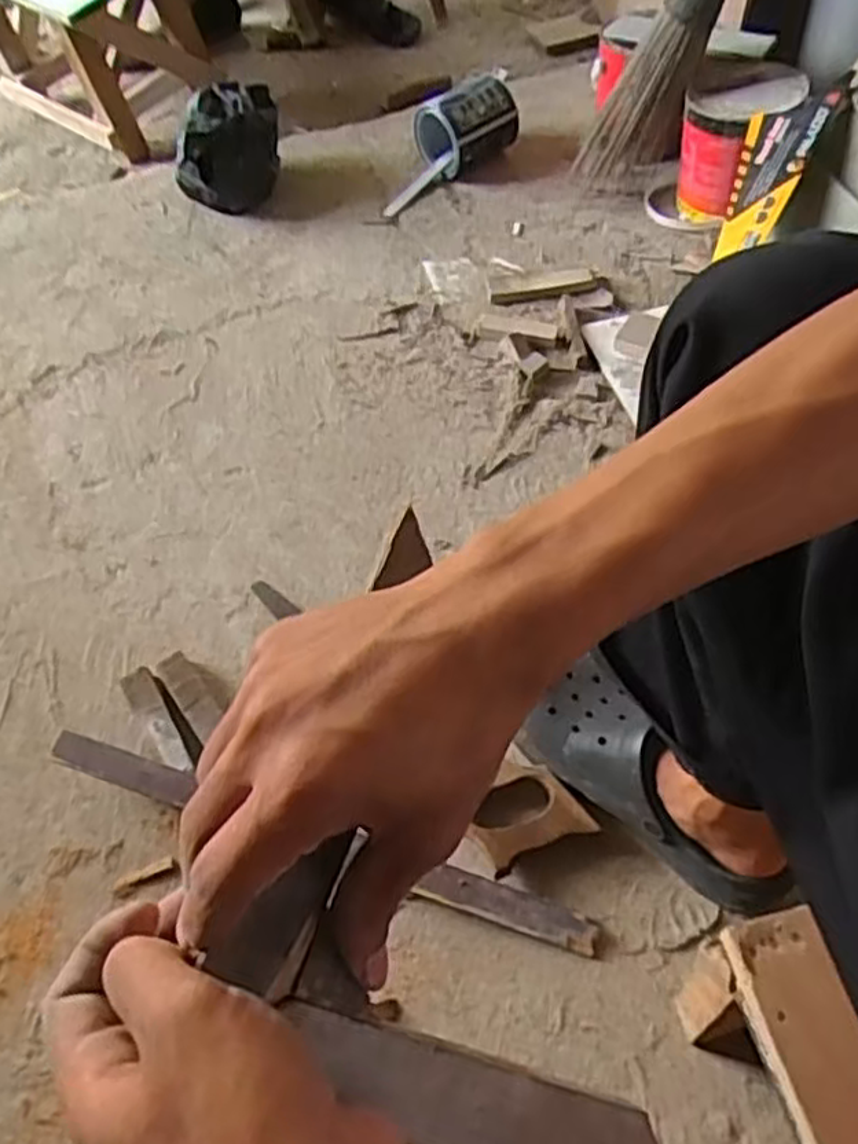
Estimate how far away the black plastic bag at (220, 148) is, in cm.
130.3
